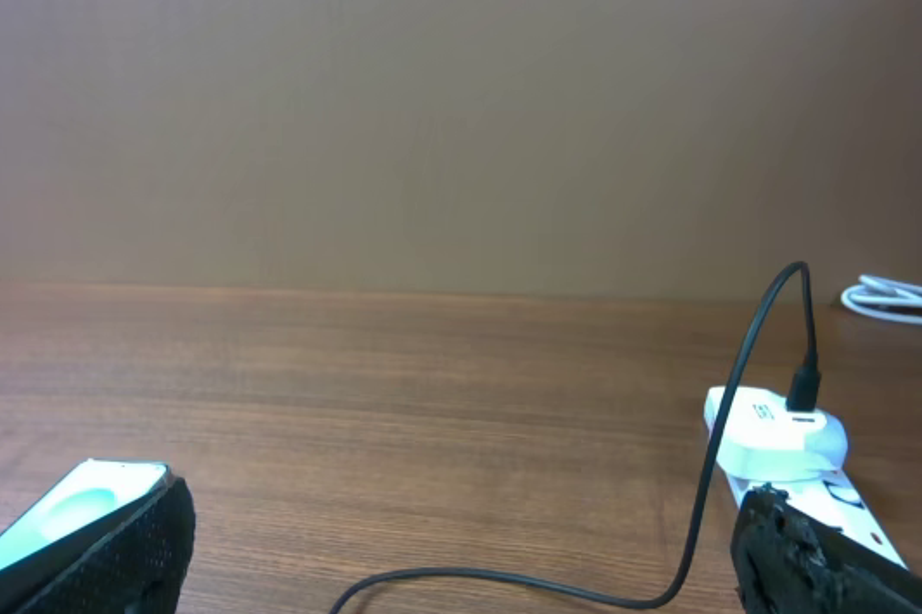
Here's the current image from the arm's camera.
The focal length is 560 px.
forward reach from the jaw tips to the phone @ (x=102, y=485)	0.208 m
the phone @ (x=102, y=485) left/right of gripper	left
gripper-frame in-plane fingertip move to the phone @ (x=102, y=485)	left 0.237 m, down 0.183 m
